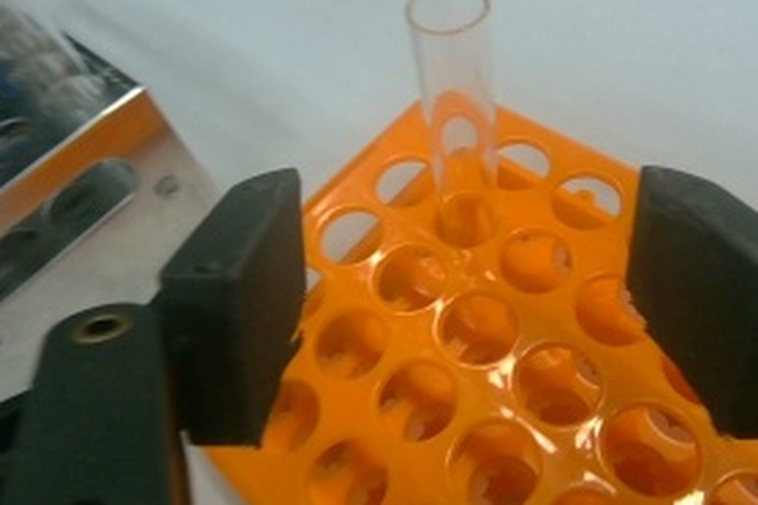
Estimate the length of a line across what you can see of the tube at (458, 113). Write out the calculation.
Physical size ≈ 1.5 cm
Edges: (424, 115), (495, 111)
Apparent size = √((495 - 424)² + (115 - 111)²) = 71 px
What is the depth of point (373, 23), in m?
0.295
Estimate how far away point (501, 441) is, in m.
0.125
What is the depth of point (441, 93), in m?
0.116
